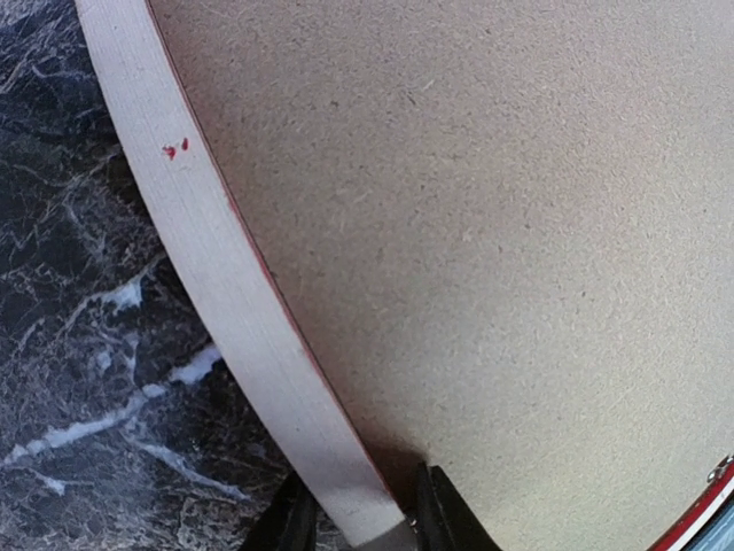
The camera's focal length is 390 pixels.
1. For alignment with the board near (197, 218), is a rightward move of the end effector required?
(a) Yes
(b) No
(b)
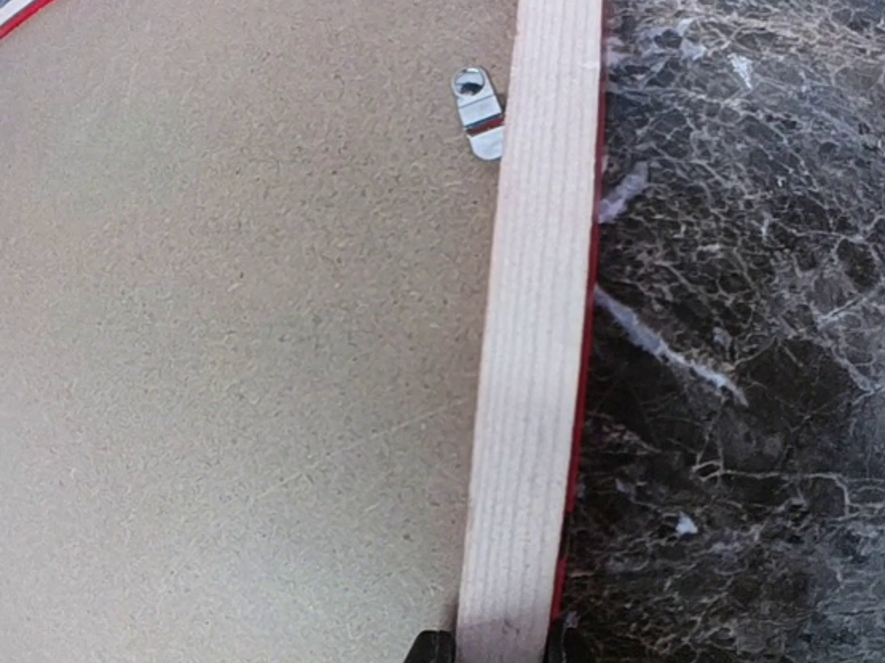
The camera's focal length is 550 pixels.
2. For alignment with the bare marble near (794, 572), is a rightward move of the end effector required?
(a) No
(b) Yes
(b)
